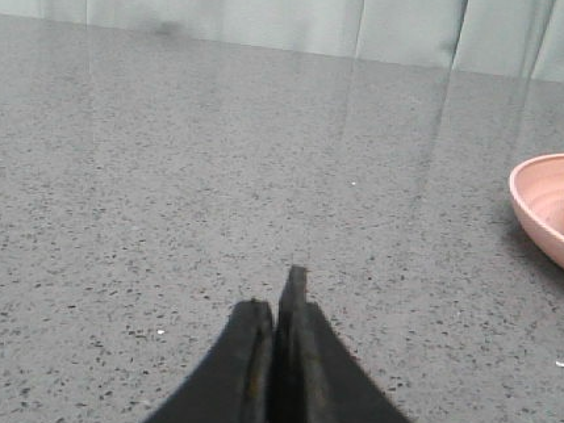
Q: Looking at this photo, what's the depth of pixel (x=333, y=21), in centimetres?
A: 76.5 cm
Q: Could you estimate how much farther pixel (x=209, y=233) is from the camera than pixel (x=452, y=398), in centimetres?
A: 9.7 cm
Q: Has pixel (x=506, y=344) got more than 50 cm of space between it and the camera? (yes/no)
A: no
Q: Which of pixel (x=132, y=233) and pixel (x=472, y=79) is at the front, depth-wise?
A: pixel (x=132, y=233)
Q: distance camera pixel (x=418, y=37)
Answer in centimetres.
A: 76.7 cm
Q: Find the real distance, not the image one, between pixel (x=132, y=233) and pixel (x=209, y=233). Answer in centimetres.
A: 3.9 cm
